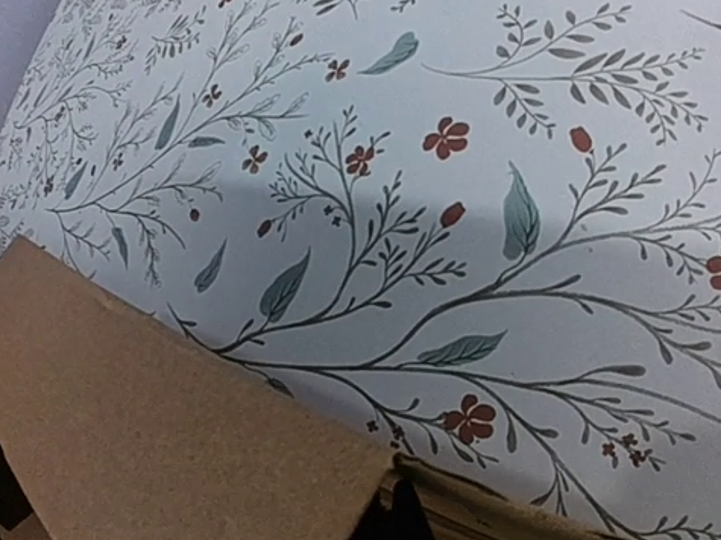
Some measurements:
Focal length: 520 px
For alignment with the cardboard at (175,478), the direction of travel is left.
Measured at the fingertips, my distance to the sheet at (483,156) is 11.6 centimetres.
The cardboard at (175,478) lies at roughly 9.0 centimetres from the camera.
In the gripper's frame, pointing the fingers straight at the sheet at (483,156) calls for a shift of 3.5 centimetres right and 3.9 centimetres up.
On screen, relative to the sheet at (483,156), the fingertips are lower.
